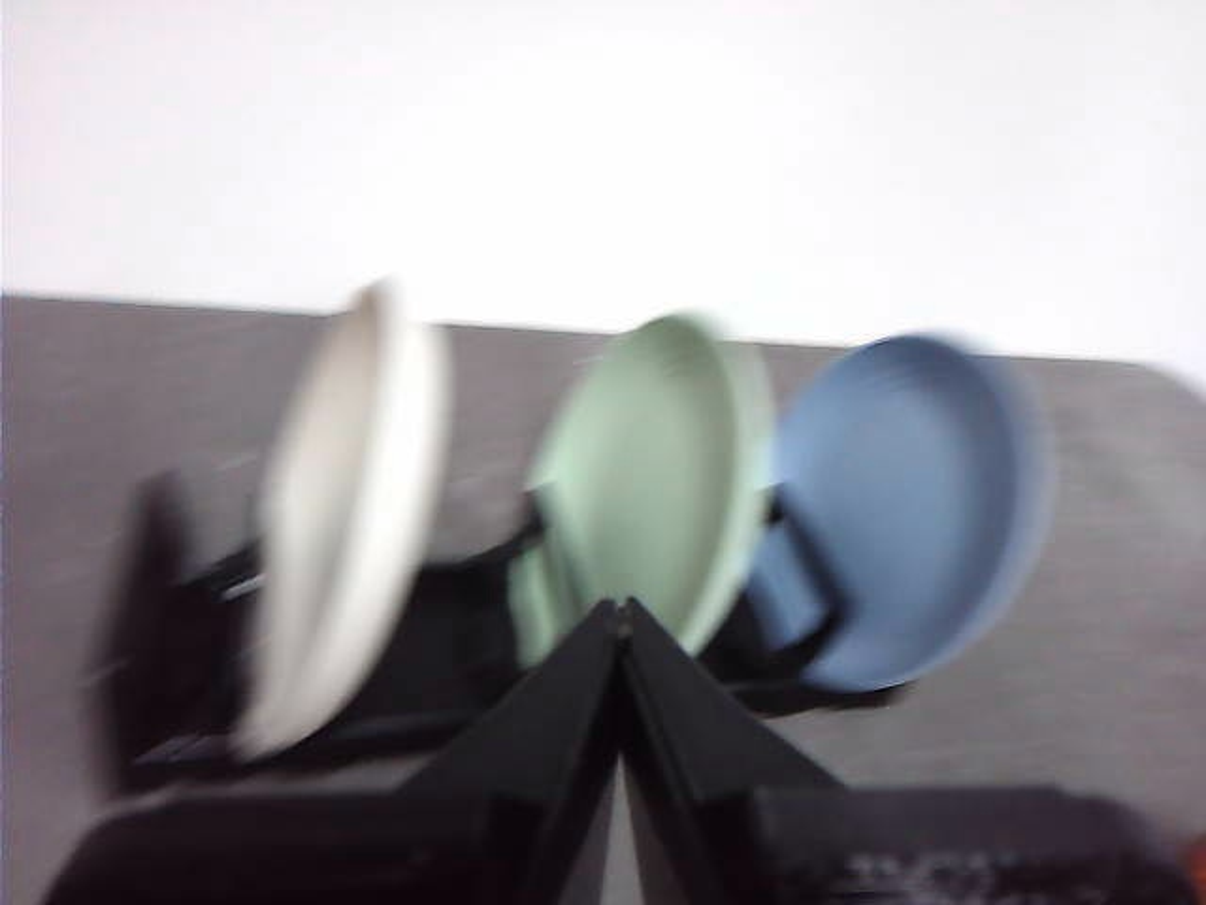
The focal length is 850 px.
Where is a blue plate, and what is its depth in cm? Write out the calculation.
Location: (911, 470)
Opposite edges: (894, 337), (935, 667)
Size in the image = √((935 - 894)² + (667 - 337)²) = 333 px
Real size ≈ 18.8 cm
Depth = focal length · real size / size in the image = 850 · 18.8 / 333 = 48.0 cm
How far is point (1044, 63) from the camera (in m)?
0.782
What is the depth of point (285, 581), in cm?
39.0
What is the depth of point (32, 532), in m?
0.474
